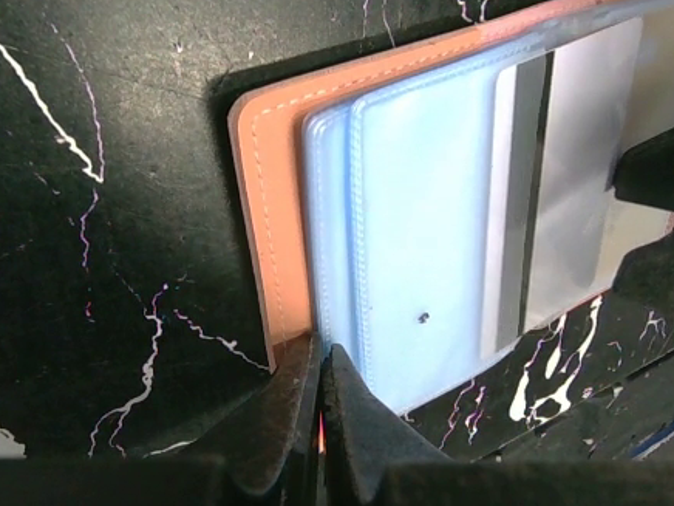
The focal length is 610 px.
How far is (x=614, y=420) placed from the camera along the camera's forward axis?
0.949 ft

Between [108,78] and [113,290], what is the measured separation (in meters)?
0.04

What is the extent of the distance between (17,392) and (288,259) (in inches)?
2.33

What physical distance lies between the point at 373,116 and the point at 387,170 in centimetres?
1.3

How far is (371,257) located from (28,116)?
7.3cm

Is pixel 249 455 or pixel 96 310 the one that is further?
pixel 96 310

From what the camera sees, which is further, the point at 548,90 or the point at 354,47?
the point at 548,90

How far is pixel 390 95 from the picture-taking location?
0.12 m

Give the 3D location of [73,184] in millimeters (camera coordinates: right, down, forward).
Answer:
(-45, -12, 103)

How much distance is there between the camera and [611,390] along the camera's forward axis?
0.891ft

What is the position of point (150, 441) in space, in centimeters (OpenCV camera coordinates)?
(-4.3, 4.4, 13.8)

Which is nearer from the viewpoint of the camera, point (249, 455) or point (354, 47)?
point (249, 455)

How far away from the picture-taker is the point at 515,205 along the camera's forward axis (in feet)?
0.51

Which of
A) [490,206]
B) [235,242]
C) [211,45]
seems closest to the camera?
[211,45]

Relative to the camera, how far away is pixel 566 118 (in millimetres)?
153

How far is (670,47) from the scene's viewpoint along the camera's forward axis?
16.6 cm

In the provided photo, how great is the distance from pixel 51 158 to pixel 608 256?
0.17 meters

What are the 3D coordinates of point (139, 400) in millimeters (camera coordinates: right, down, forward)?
(-43, 32, 131)

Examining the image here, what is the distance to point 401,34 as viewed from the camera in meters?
0.13

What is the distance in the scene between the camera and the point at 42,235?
4.10 inches

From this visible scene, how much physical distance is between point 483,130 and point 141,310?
0.274 ft

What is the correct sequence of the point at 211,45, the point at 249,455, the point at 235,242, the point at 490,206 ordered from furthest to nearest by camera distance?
the point at 490,206
the point at 235,242
the point at 211,45
the point at 249,455

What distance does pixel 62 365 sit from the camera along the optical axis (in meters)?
0.12
